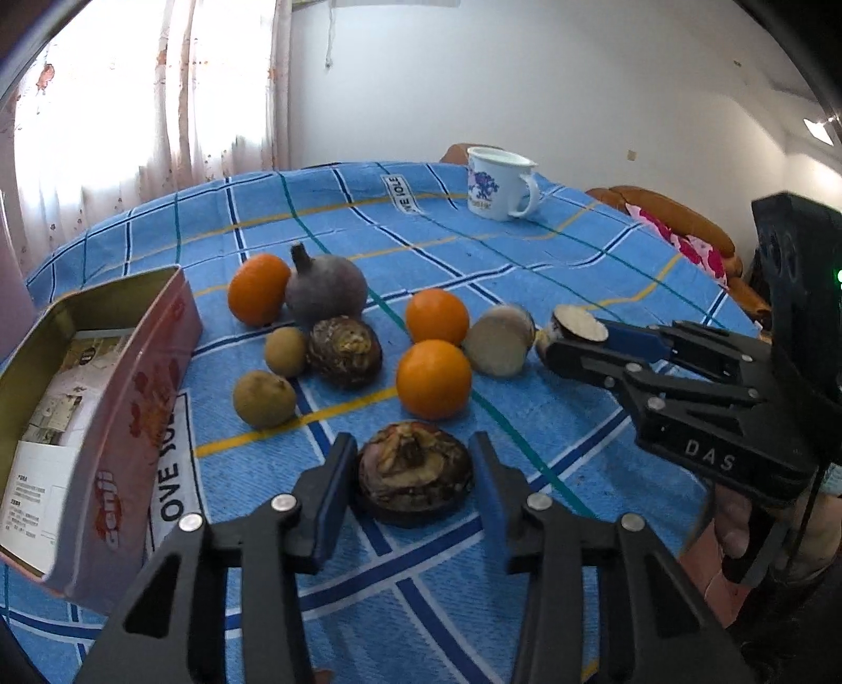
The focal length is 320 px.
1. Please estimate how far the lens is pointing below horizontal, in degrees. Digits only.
37
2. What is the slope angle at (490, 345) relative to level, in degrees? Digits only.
76
